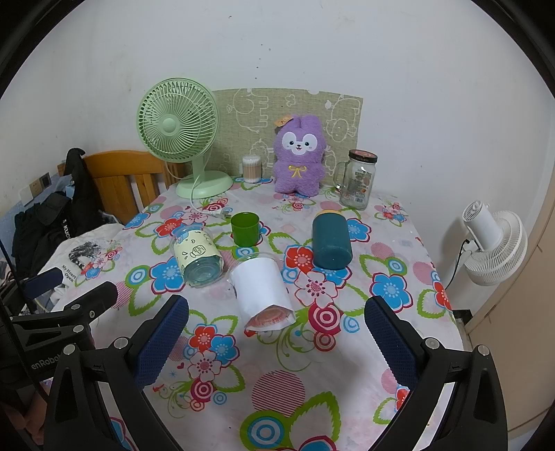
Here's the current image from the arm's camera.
Input: Which has the larger depth value, the spot at (284, 181) or the spot at (375, 267)? Return JSON.
Output: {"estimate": "spot at (284, 181)"}
Input: Which has the larger depth value, the spot at (272, 336) or the spot at (425, 186)? Return JSON.
Output: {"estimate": "spot at (425, 186)"}
Input: Which has the larger depth value, the spot at (269, 193) or the spot at (428, 264)? Return JSON.
Output: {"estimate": "spot at (269, 193)"}
Input: Tell me how far into the scene the spot at (390, 72) sits, measured from the camera. (in cm) Return JSON.
Output: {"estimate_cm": 40.3}
Input: The spot at (272, 336) is how far from the spot at (375, 267) in cm? Return JSON.
Output: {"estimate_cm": 22.3}
